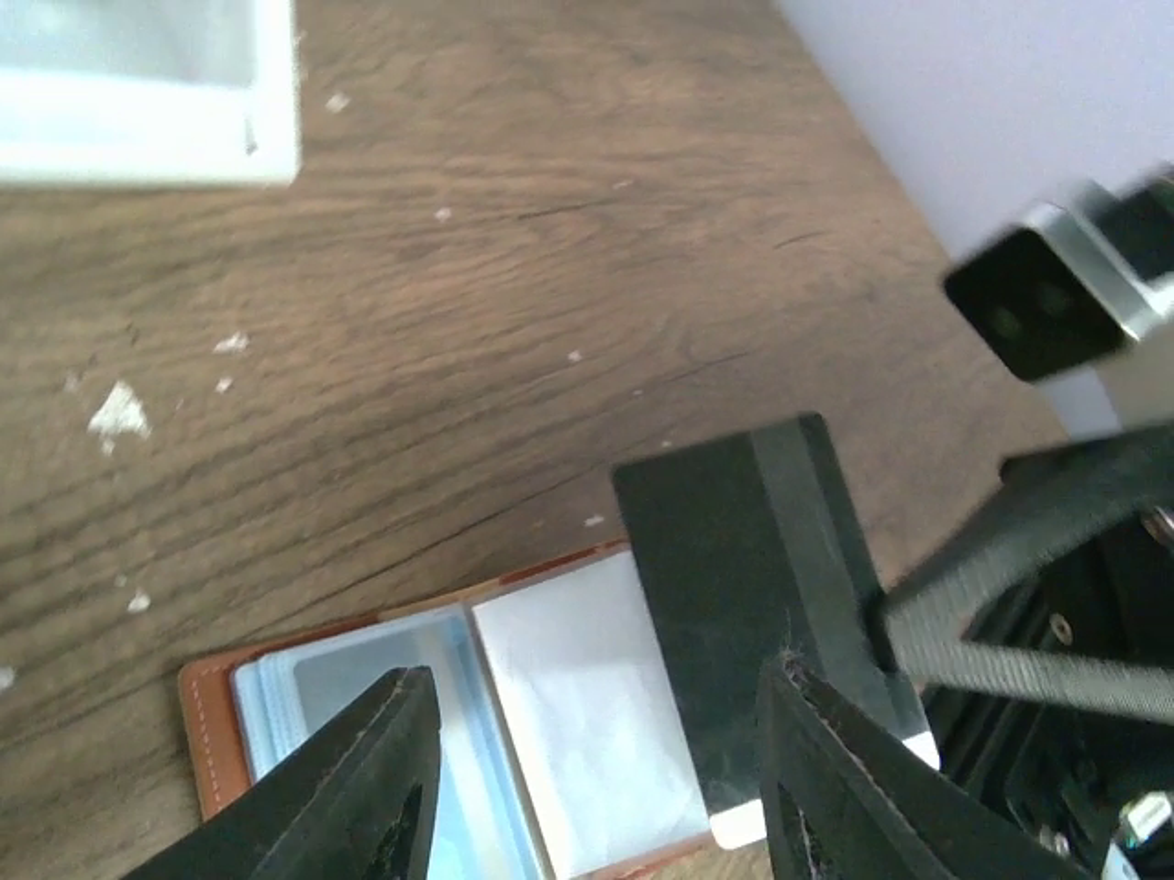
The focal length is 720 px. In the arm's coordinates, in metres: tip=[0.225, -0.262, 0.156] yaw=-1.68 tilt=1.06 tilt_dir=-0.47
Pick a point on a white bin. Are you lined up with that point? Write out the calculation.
White bin: pixel (140, 92)
Where the gripper would land if lowered vertically: (325, 786)
Error right in the image ~ -0.099 m
Error up in the image ~ 0.180 m
Image right, in the arm's axes = (cos(yaw), sin(yaw)) = (cos(-1.68), sin(-1.68)) = (-0.109, -0.994)
Image up, in the arm's axes = (-sin(yaw), cos(yaw)) = (0.994, -0.109)
Move = error right * image right + error up * image up = -0.099 * (-0.109, -0.994) + 0.180 * (0.994, -0.109) = (0.190, 0.079) m
New position = tip + move = (0.225, -0.262) + (0.190, 0.079) = (0.415, -0.183) m
Distance to move = sqrt(0.190**2 + 0.079**2) = 0.206 m
Lined up (within 0.02 m)? 0.206 >= 0.02, so no
